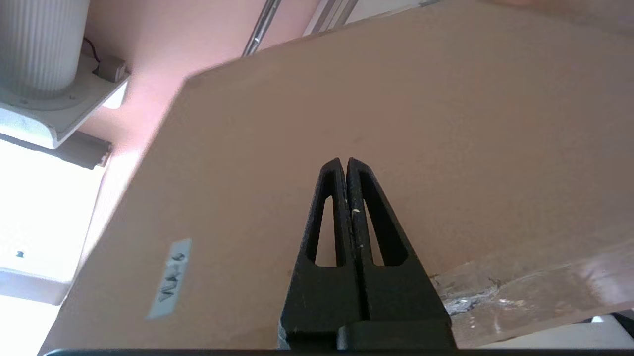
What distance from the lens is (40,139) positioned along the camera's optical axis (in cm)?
67.4

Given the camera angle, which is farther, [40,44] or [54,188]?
[54,188]

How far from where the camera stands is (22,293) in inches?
57.71

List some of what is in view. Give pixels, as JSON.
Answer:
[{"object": "white sticker", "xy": [168, 279]}, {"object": "tape", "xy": [519, 291]}]

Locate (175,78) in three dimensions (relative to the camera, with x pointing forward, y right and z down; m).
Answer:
(1.068, -0.480, -0.345)

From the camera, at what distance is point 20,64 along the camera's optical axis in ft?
2.225

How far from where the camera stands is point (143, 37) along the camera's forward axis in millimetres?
980

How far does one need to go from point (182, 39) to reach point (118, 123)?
1.354ft

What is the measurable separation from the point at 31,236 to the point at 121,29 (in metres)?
1.117

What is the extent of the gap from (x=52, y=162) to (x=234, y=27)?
0.901m

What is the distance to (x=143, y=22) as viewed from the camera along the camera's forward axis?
37.57 inches

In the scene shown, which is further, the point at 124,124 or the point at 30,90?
the point at 124,124

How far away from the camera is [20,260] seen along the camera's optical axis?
152.5 centimetres

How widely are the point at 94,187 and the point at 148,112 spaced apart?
45.1 cm

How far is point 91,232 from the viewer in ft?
4.750

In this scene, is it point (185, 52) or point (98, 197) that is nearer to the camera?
point (185, 52)

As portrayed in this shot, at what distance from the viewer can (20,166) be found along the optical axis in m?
1.229

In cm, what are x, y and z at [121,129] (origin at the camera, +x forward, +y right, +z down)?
(116.9, -72.5, -19.0)
